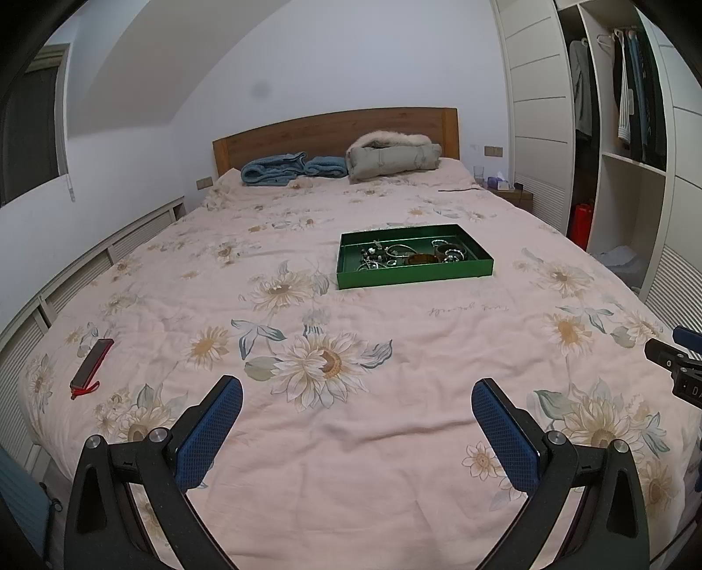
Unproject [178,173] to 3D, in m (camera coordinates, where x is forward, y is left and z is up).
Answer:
(1.802, 1.571, 1.093)

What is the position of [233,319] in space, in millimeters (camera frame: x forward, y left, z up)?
(434, 215, -37)

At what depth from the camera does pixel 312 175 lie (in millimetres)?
1521

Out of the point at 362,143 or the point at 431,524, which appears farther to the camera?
the point at 362,143

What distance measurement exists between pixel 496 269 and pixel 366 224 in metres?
0.429

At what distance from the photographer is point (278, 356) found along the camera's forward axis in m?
0.352

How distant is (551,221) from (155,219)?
9.401ft

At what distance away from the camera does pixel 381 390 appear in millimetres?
296

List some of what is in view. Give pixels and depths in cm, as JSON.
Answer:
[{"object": "pink sunflower quilt", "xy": [306, 439], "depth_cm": 25.2}, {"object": "green tray", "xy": [412, 277], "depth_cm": 48.1}, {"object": "grey jacket", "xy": [392, 158], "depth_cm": 133.9}]

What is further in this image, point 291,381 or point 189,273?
point 189,273

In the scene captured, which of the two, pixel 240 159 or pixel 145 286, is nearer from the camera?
pixel 145 286

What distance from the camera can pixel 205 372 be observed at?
1.085 ft

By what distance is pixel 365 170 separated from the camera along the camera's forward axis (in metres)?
1.365

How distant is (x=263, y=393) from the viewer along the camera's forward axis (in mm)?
299

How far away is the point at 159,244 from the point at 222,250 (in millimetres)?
532

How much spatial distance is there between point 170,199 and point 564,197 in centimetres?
289.8

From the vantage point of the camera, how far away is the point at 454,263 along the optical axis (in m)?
0.469

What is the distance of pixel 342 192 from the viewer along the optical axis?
127.3 cm
